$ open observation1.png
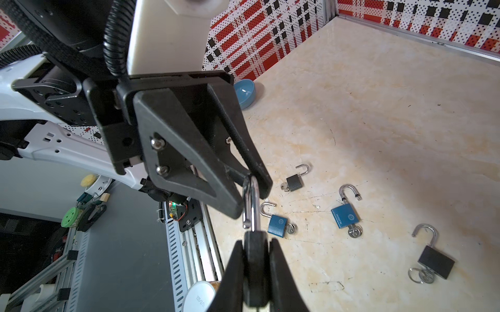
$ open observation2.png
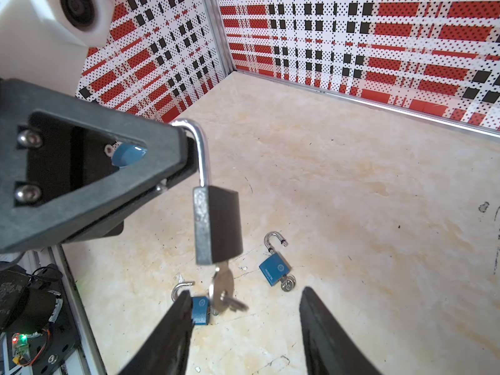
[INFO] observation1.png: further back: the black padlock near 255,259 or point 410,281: point 410,281
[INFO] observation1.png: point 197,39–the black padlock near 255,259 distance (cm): 12.3
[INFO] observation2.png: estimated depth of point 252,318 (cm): 31.9
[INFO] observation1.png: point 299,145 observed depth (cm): 46.0
